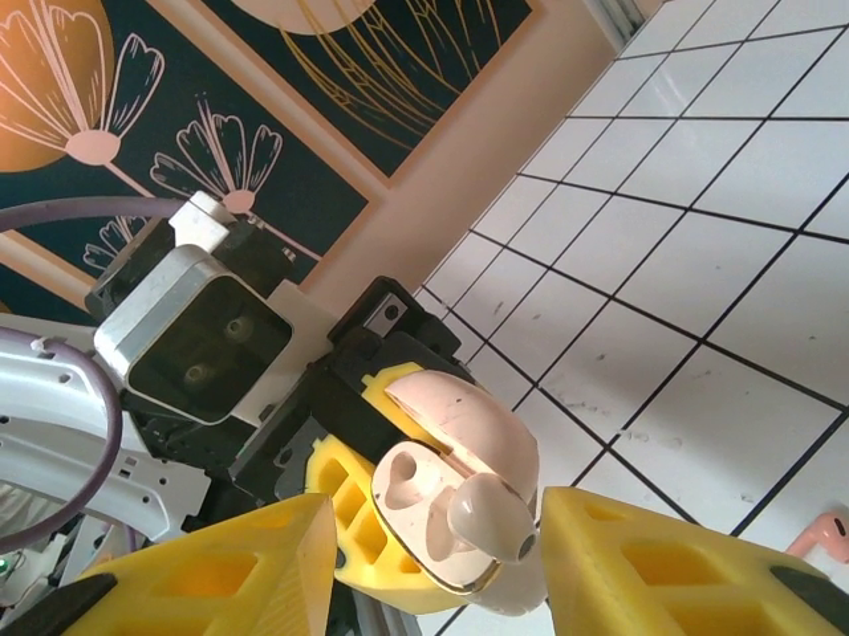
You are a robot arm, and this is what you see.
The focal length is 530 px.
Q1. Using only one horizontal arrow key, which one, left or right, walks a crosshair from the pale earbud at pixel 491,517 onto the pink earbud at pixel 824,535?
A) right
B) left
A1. A) right

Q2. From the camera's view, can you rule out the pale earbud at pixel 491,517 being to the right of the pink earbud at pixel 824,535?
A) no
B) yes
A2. B) yes

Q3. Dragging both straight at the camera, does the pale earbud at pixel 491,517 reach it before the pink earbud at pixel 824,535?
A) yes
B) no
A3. A) yes

